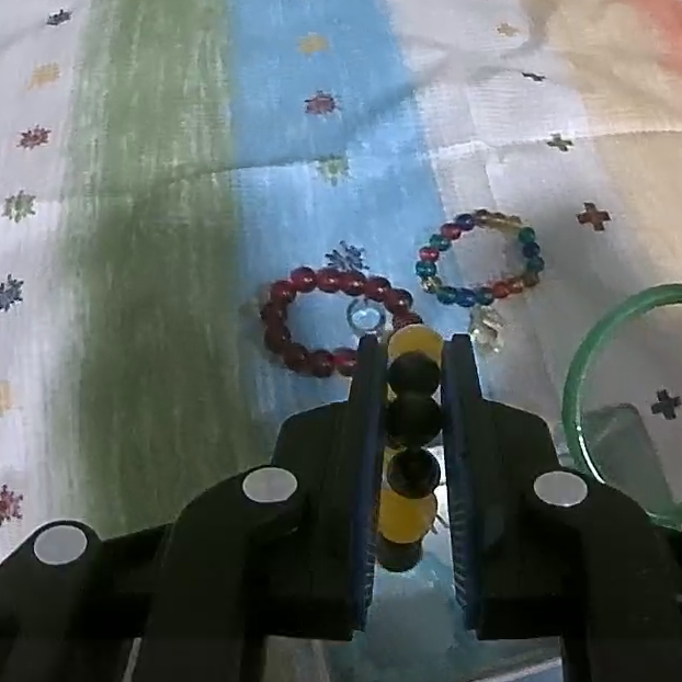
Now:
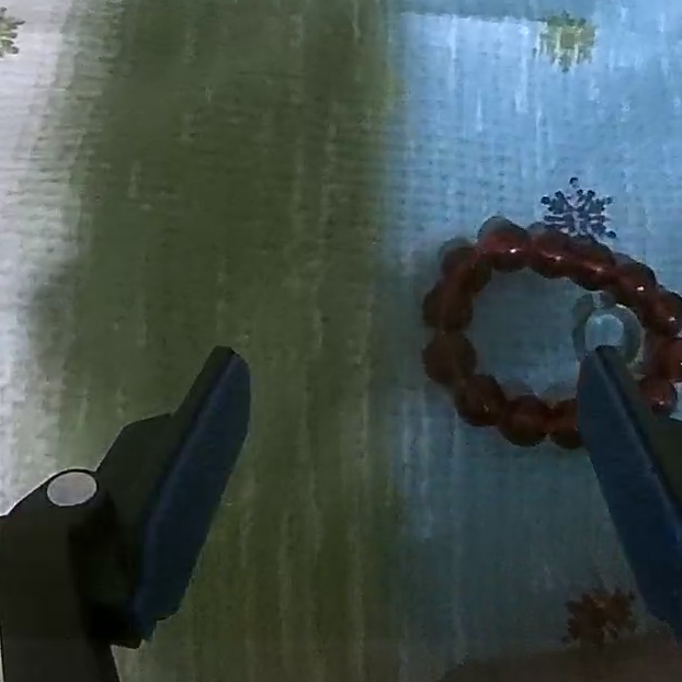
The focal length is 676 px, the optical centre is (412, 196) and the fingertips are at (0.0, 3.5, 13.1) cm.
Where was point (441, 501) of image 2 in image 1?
[282, 412]
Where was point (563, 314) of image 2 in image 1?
[341, 310]
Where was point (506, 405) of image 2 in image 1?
[309, 356]
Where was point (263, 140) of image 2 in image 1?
[174, 245]
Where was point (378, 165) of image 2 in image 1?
[233, 250]
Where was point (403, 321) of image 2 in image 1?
[253, 325]
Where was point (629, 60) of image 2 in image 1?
[373, 173]
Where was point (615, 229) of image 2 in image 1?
[368, 264]
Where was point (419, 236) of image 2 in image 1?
[257, 282]
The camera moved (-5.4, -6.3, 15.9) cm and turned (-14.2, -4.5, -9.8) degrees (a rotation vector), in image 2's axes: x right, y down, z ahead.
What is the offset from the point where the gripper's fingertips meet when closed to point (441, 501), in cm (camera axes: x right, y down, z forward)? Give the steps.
In image 1: (282, 412)
Lens distortion: noticeable, but triangulation still works here
With the camera's turn undone = (282, 412) rotated by (14.2, 4.5, 9.8) degrees = (322, 218)
Shift in y = 218 - 501 = -283 px
Pixels from centre = 218 - 196 = 22 px
Depth = (focal length · move down - pixels from centre · move ahead) / shift = (676 · (-6.3) - 22 · 15.9) / (-283) = (-4258.8 - 349.8) / (-283) = -4608.6 / (-283) = 16.3 cm
Right of the camera ≈ 0.7 cm
Down from the camera ≈ 7.9 cm
From the fingertips = (right, down, depth) - fingertips = (0.7, 7.9, 16.3) - (0.0, 3.5, 13.1) = (0.7, 4.4, 3.2) cm
If I closed now, would that point be between the fingertips? no
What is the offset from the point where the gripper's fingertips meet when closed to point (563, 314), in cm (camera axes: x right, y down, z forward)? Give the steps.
In image 1: (341, 310)
Lens distortion: small
With the camera's turn undone = (341, 310) rotated by (14.2, 4.5, 9.8) degrees = (391, 133)
Shift in y = 133 - 314 = -181 px
Pixels from centre = 133 - 196 = -63 px
Depth = (focal length · move down - pixels from centre · move ahead) / shift = (676 · (-6.3) - (-63) · 15.9) / (-181) = (-4258.8 - (-1001.7)) / (-181) = -3257.1 / (-181) = 18.0 cm
Right of the camera = (x - centre x) · depth / focal length = (563 - 412) · 18.0 / 676 = 4.0 cm
Down from the camera = (y - centre y) · depth / focal length = (314 - 196) · 18.0 / 676 = 3.1 cm
From the fingertips = (right, down, depth) - fingertips = (4.0, 3.1, 18.0) - (0.0, 3.5, 13.1) = (4.0, -0.4, 4.9) cm
If I closed now, would that point be between the fingertips? no
